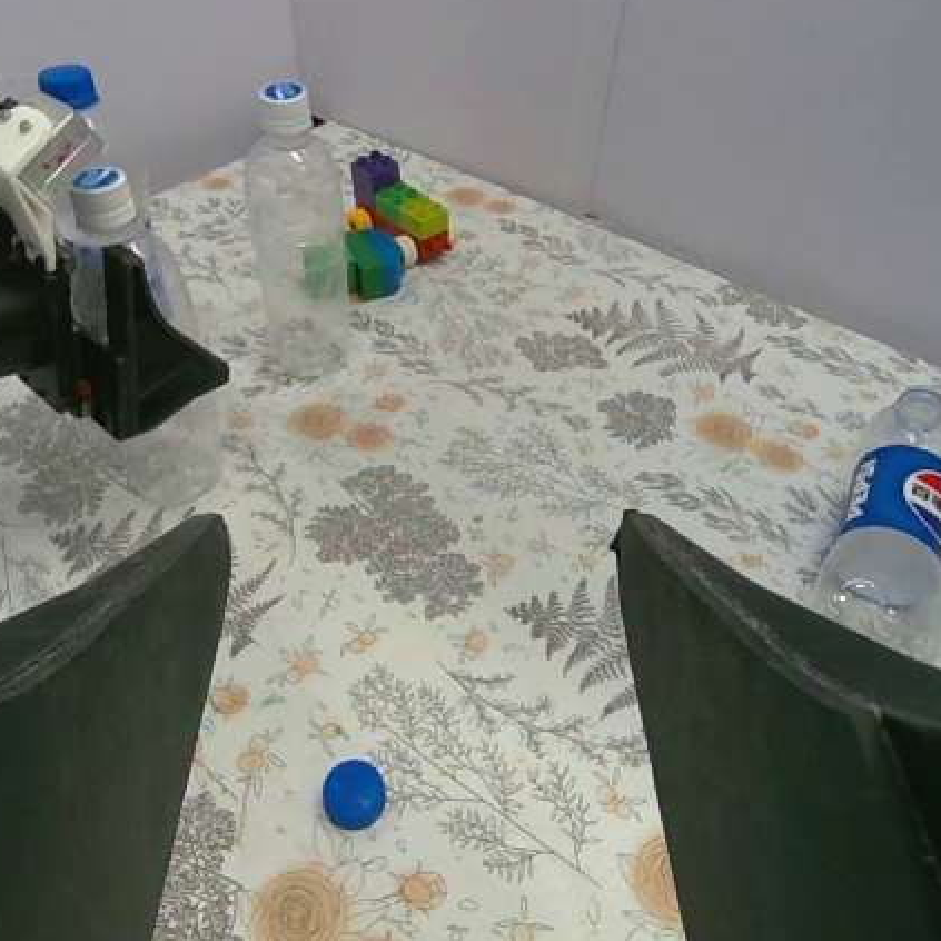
[request] Which would a vertical shutter slit moving right-to-left across the frame expose first, the blue bottle cap located at <352, 790> or the Pepsi bottle located at <882, 577>?
A. the Pepsi bottle B. the blue bottle cap
[reply] A
[request] Would the deep blue wrap label located at <902, 488> sit on the left once the photo is rotated through 180 degrees?
A. no B. yes
[reply] B
[request] Tracing a straight line with your finger from the deep blue wrap label located at <902, 488> toward the blue bottle cap located at <352, 790>, do you move left or right?
A. right B. left
[reply] B
